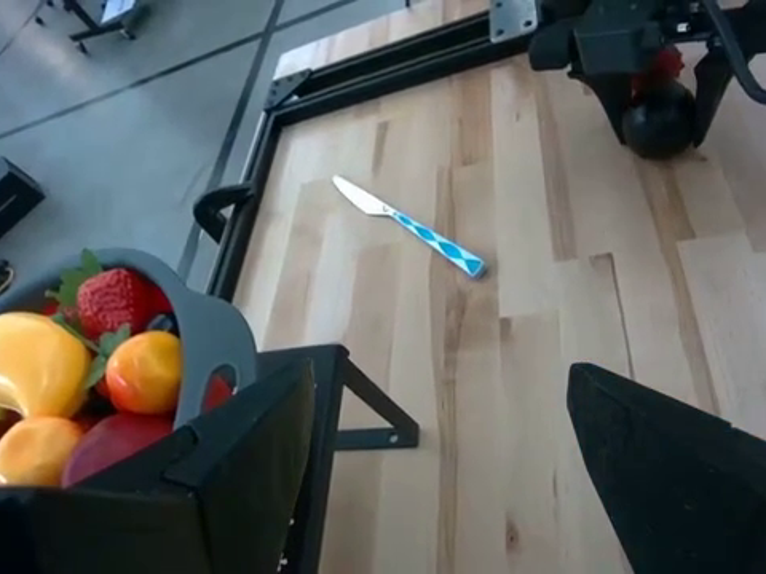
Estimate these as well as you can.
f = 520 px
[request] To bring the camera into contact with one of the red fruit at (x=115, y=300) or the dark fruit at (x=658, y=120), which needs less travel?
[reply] the red fruit
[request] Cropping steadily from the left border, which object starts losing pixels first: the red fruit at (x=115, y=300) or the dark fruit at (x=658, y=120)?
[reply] the red fruit
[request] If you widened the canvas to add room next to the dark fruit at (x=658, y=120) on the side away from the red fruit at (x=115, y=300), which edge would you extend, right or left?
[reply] right
